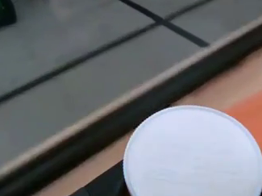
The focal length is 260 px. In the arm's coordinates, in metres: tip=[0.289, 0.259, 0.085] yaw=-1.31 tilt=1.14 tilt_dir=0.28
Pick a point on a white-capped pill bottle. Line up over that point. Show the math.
White-capped pill bottle: at (194, 172)
Spot straight below the gripper: (191, 167)
Gap right in the image ≈ -0.001 m
Gap up in the image ≈ -0.017 m
Image right, in the arm's axes = (cos(yaw), sin(yaw)) = (cos(-1.31), sin(-1.31)) = (0.258, -0.966)
Image up, in the arm's axes = (-sin(yaw), cos(yaw)) = (0.966, 0.258)
Move = gap right × image right + gap up × image up = -0.001 × (0.258, -0.966) + (-0.017) × (0.966, 0.258) = (-0.017, -0.003) m
Goal = tip + move = (0.289, 0.259) + (-0.017, -0.003) = (0.272, 0.256) m
Distance to move = √((-0.017)² + (-0.003)²) = 0.017 m
Lined up before moving (within 0.02 m)? 0.017 < 0.02, so yes
